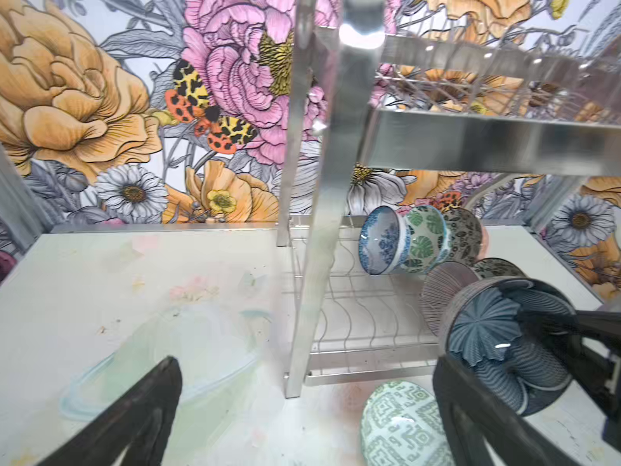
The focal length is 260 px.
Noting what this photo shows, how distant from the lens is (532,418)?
0.382 meters

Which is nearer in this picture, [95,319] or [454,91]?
[95,319]

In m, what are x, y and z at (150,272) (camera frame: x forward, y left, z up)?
(0.468, 0.287, -0.066)

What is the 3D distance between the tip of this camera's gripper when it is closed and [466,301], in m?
0.207

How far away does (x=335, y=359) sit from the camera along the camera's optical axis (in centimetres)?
40.4

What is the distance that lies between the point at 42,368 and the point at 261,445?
0.304 m

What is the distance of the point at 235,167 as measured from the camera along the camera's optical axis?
0.519 meters

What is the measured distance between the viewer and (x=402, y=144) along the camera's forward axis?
0.139 meters

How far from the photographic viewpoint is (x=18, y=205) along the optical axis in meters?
0.478

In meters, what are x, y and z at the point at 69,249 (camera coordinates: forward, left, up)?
(0.480, 0.444, -0.029)

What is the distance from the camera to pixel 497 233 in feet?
2.201

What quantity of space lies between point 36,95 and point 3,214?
0.738 feet

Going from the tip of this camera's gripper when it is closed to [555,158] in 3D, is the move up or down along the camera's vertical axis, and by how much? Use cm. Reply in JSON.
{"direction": "up", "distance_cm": 9.0}

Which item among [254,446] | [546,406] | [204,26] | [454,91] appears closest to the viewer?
[546,406]

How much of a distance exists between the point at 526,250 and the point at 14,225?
1.091m

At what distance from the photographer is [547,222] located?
0.723 meters

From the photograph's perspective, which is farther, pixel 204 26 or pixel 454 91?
pixel 454 91

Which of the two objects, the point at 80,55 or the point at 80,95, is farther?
the point at 80,95

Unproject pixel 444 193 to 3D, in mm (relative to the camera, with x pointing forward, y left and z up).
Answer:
(654, -337, 93)

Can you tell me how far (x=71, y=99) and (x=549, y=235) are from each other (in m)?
1.102

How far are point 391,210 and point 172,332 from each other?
0.399 metres

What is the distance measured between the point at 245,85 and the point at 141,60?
5.99 inches

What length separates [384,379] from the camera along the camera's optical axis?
0.392m

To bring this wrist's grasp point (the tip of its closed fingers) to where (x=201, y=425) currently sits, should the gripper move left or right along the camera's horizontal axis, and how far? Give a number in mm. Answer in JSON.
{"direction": "left", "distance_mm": 133}

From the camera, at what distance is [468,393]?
81mm

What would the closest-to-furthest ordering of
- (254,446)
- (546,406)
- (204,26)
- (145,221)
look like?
(546,406), (254,446), (204,26), (145,221)

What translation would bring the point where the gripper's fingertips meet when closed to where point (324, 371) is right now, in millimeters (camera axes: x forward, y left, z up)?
(294, -21, -141)
